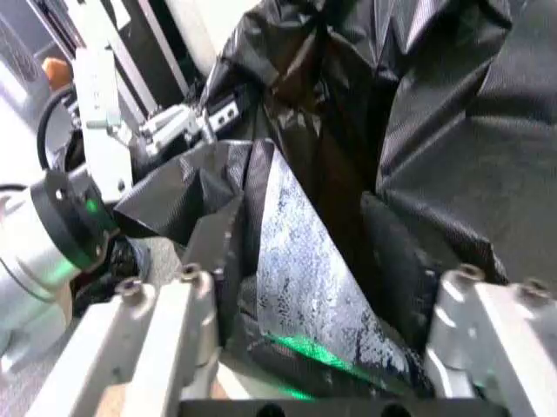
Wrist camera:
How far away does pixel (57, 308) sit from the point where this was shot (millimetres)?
Approx. 222 millimetres

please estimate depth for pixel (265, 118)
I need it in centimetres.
Approx. 25.8 centimetres

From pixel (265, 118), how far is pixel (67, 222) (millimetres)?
Approx. 168 millimetres

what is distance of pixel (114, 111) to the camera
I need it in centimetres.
Approx. 21.4 centimetres

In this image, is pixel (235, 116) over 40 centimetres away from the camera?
No

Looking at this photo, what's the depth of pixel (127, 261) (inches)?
Approx. 32.1 inches

